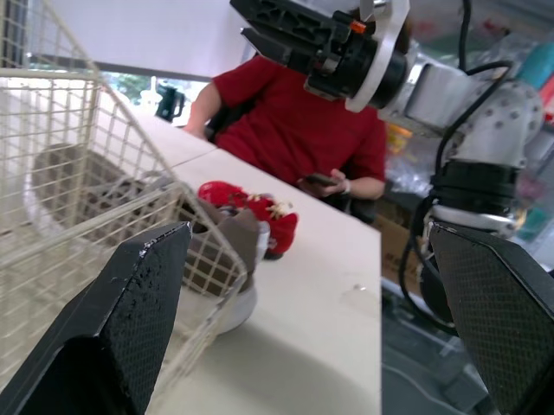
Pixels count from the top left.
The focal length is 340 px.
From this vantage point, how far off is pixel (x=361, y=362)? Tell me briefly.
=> 0.351 m, roughly.
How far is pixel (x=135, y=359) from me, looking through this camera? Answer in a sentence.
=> It's about 0.065 m away.
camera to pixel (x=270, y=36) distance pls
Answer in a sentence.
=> The camera is 0.229 m from pixel (x=270, y=36).
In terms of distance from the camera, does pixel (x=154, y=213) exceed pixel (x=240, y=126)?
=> No
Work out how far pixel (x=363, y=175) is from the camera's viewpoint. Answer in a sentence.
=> Pixel (x=363, y=175) sits about 1.013 m away.
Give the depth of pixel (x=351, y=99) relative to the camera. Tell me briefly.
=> Roughly 0.267 m.
